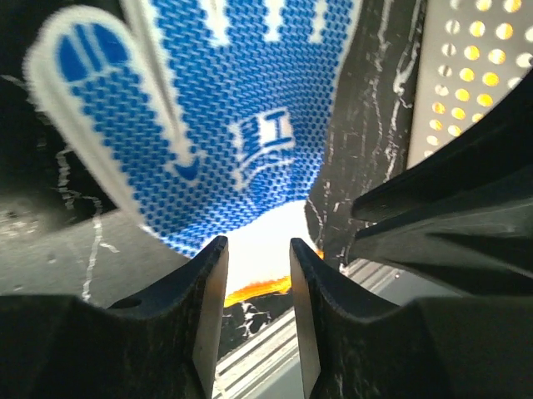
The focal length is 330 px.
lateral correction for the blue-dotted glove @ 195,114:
Left
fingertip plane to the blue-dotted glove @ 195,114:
0.03 m
